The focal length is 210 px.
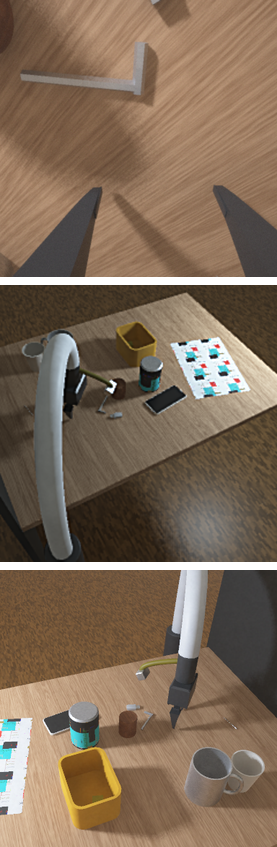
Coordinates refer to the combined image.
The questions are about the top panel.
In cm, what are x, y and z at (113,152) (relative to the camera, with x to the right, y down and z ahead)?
(-1.8, 1.0, 14.9)

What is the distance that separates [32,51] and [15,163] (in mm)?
87

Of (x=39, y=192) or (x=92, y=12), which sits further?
(x=39, y=192)

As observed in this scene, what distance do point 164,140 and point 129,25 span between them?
7.2cm

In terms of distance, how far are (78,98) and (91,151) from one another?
0.131 ft

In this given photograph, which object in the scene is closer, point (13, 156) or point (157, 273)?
point (13, 156)

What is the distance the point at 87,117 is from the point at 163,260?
0.165 m

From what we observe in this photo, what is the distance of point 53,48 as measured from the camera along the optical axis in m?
0.117

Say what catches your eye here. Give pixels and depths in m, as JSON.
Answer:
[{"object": "hex key", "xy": [97, 81], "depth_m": 0.118}]

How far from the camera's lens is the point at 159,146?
14.4 cm

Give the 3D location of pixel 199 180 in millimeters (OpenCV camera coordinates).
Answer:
(46, 32, 157)

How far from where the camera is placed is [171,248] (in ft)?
0.656

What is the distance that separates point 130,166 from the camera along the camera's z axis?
0.154 metres

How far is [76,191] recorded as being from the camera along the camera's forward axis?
0.171 meters

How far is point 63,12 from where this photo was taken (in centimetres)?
10.8

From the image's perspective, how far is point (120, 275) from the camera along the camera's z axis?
0.752ft

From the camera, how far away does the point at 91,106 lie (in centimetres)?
13.3

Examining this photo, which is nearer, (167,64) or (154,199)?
(167,64)
